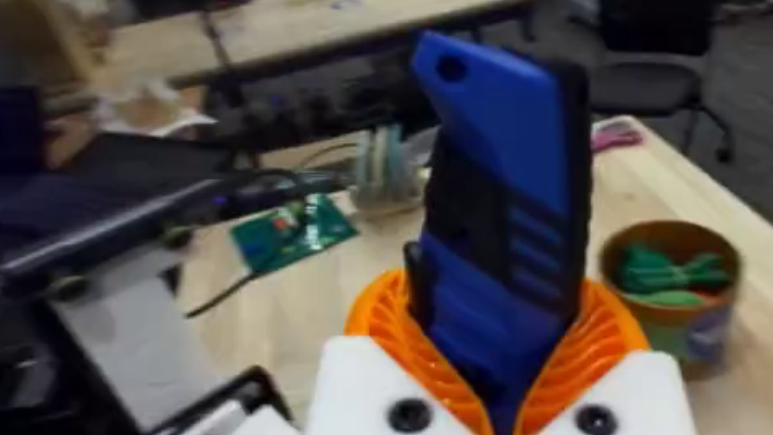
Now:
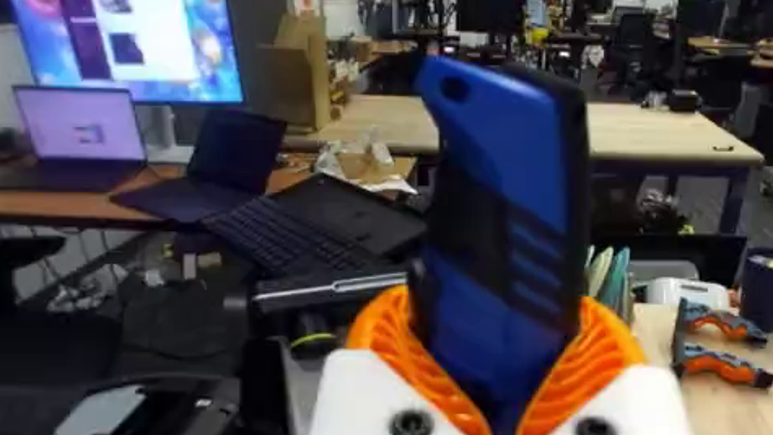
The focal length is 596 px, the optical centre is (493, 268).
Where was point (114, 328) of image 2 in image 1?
out of view
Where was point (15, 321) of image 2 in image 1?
out of view
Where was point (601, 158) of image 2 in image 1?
[393, 32]
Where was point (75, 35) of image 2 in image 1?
out of view
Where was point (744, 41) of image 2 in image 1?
out of view
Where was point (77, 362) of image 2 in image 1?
out of view
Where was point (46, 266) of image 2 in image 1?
out of view
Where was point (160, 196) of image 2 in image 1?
out of view
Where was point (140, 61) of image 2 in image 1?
out of view
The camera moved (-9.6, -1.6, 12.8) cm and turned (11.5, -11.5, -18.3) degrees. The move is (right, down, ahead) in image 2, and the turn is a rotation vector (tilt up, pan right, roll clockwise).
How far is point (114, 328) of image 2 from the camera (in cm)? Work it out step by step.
Same point in image 1: out of view, so can't triangulate
Depth: about 154.0 cm
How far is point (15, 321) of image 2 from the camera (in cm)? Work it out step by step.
Same point in image 1: out of view, so can't triangulate
Depth: about 152.9 cm
